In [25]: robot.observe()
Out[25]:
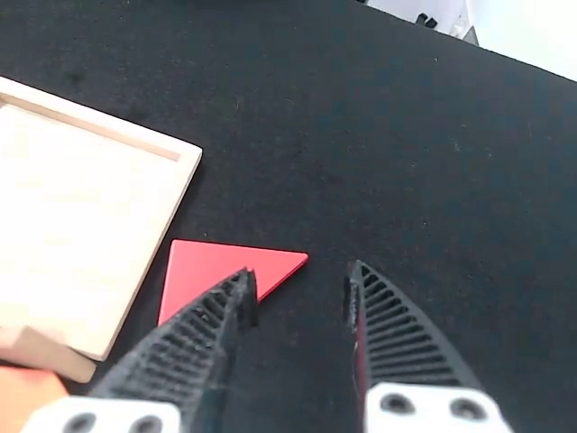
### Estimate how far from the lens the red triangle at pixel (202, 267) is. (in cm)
around 19cm

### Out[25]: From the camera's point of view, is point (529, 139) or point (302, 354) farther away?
point (529, 139)

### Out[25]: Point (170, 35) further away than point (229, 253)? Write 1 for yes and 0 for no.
1

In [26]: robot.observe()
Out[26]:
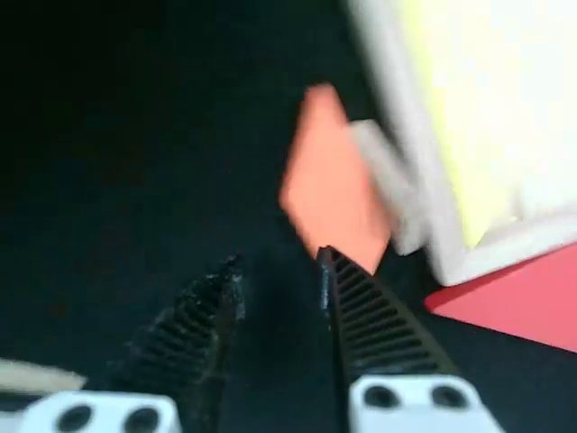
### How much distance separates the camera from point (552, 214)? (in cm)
around 14cm

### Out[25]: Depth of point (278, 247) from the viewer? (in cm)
around 21cm

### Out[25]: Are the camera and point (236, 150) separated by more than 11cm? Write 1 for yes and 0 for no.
1

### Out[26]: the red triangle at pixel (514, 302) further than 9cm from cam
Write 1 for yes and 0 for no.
1

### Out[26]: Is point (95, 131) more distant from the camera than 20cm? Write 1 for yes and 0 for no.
0

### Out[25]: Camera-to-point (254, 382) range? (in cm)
around 18cm

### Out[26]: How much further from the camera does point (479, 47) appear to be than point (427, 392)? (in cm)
around 4cm

